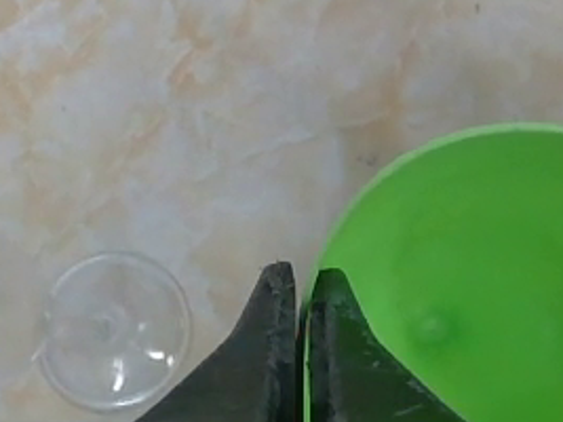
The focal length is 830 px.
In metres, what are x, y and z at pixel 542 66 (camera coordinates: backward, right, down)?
(-0.365, 0.118, -0.065)

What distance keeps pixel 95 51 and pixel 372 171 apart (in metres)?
0.143

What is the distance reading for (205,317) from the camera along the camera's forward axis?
0.362 m

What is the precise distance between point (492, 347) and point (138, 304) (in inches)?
8.30

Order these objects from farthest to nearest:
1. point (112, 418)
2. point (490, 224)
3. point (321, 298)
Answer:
1. point (112, 418)
2. point (490, 224)
3. point (321, 298)

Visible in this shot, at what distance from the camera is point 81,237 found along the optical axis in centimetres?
37.5

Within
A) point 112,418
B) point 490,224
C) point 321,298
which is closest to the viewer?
point 321,298

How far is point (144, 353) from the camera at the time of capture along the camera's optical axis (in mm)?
362

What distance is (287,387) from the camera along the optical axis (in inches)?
3.73

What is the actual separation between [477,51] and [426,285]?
21.3cm

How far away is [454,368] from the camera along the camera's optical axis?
190 mm

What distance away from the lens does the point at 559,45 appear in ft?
1.202

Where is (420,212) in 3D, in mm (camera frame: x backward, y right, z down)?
(-170, 29, 0)

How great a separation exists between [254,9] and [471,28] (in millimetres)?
101

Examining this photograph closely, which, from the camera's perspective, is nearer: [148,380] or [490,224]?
[490,224]

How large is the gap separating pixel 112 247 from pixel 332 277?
9.67 inches

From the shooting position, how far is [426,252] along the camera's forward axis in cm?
18.0

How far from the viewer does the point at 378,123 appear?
0.369 metres

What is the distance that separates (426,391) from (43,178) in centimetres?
31.8

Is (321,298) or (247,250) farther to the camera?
(247,250)

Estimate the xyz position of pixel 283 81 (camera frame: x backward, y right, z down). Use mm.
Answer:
(-378, 1, -60)

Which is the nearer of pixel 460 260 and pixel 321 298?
pixel 321 298

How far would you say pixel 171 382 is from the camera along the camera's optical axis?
14.10 inches
